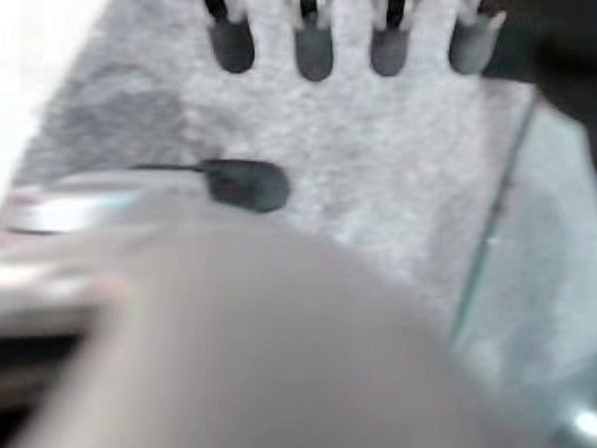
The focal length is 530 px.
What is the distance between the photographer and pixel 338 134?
0.67m

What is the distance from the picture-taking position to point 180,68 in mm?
639

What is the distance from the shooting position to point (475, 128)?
2.253 ft

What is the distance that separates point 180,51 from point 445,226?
1.336 feet

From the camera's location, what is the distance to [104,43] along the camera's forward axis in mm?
631

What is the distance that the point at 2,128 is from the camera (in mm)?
636

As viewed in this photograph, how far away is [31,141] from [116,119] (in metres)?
0.10

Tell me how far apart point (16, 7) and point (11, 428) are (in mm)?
612

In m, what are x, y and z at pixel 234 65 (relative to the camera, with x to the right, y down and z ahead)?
(-0.019, -0.050, 0.163)

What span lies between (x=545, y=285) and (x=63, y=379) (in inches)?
27.00

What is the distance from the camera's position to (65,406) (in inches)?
6.01

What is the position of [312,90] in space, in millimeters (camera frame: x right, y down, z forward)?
(20, -171, 655)

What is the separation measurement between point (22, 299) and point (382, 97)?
544 mm

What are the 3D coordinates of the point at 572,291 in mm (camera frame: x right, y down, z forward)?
(390, 95, 713)

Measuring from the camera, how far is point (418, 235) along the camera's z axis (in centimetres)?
69.5

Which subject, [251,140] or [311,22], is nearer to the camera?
[311,22]

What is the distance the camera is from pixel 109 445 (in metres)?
0.14

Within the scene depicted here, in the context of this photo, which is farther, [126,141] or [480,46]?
[126,141]

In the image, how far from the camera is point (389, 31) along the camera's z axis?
6.16 inches

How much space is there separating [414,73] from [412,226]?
8.02 inches
